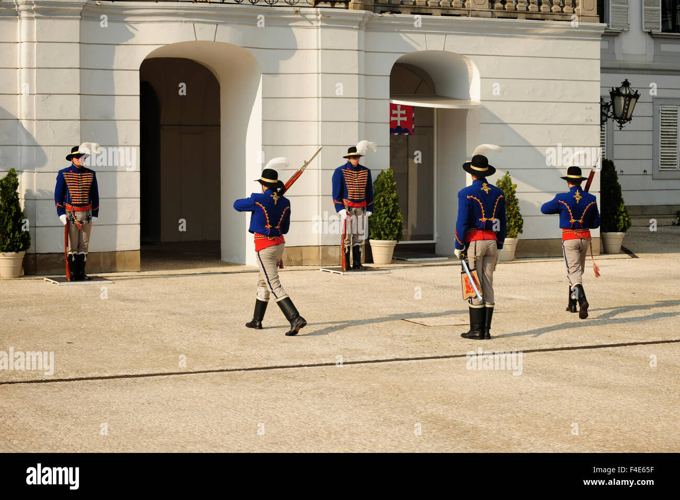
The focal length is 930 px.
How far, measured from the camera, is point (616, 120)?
65.0 ft

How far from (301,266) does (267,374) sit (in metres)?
8.16

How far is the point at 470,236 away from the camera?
937 centimetres

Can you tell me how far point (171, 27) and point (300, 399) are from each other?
9.53 m

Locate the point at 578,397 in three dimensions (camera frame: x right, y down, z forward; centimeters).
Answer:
(174, 108, 681)

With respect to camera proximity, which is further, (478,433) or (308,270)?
(308,270)

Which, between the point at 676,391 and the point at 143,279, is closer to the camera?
the point at 676,391

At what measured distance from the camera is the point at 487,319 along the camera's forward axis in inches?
363

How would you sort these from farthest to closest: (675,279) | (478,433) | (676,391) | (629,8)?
(629,8) > (675,279) > (676,391) > (478,433)

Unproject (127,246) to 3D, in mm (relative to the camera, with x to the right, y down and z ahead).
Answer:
(-3381, -63, 14875)

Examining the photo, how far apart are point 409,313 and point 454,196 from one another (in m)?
7.17

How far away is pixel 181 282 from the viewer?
44.8 ft

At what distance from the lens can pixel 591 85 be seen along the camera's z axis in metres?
17.5

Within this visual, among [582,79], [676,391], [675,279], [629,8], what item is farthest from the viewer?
[629,8]

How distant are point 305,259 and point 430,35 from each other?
4.50m

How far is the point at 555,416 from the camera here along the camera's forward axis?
247 inches

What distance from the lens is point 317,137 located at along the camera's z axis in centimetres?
1565

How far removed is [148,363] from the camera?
26.2 ft

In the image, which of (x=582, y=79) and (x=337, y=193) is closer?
(x=337, y=193)

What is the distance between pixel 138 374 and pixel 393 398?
2.18 m

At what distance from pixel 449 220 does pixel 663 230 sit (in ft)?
25.5

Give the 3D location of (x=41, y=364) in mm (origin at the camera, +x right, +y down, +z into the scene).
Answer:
(-2543, 974, 7953)

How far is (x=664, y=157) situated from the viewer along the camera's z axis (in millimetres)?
27859
